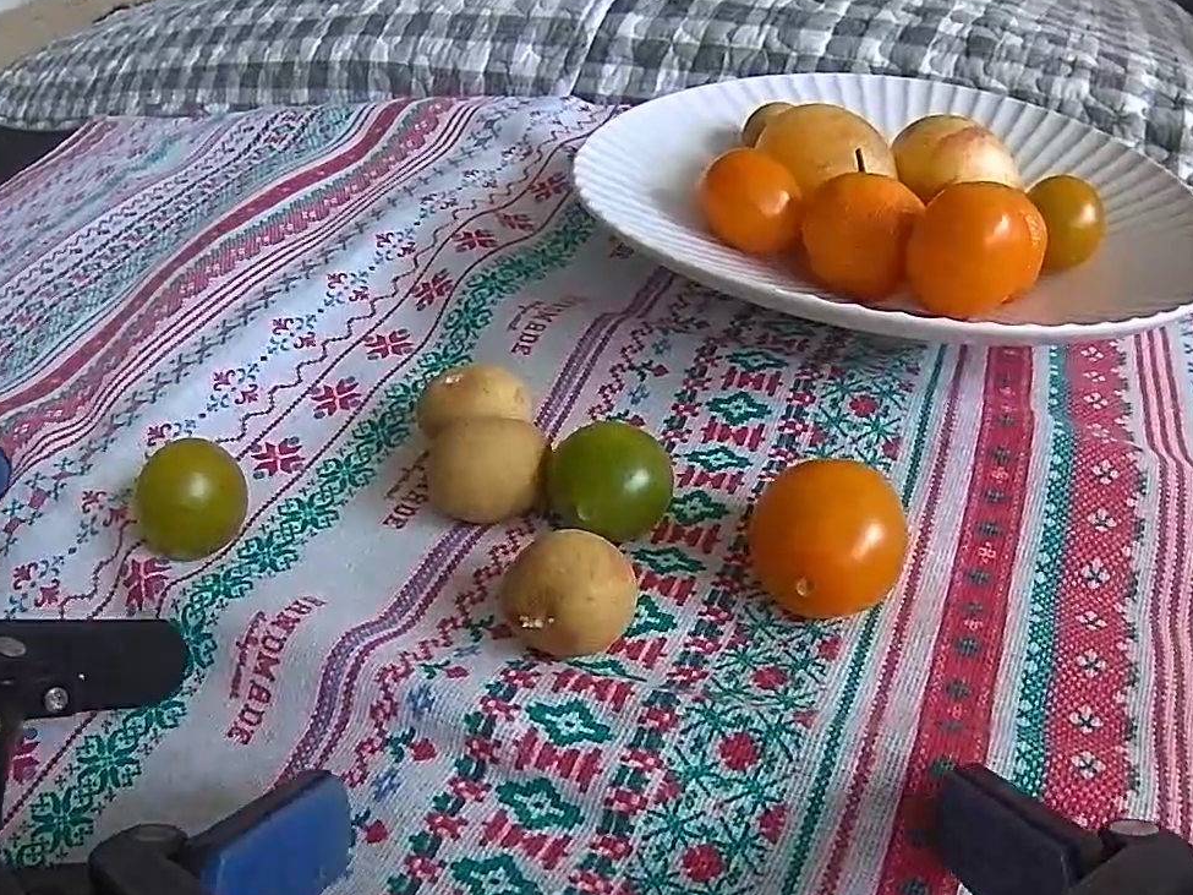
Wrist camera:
Which way would you flick the orange tomato at (830, 530), left or right from the camera's view, to widen its gap to the tan round fruit at (572, 585)? -> Right
Tapping the orange tomato at (830, 530) on its right edge sends it which way, toward the centre or away from the centre of the image? -> Toward the centre
